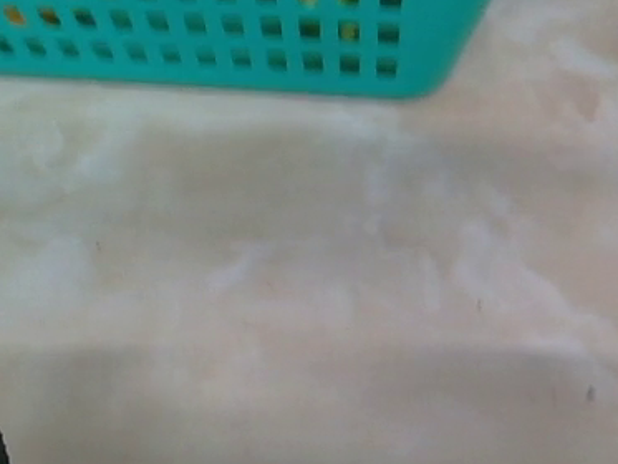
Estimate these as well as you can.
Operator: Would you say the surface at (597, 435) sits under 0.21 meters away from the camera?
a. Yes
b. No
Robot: a
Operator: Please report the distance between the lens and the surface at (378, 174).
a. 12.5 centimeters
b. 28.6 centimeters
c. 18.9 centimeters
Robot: c
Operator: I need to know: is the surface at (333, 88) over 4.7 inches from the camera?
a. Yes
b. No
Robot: a
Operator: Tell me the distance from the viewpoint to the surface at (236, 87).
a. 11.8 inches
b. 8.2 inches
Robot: b
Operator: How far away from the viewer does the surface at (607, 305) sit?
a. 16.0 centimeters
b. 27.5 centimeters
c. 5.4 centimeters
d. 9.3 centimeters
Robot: a
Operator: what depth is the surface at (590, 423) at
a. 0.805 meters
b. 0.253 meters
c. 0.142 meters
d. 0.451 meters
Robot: c
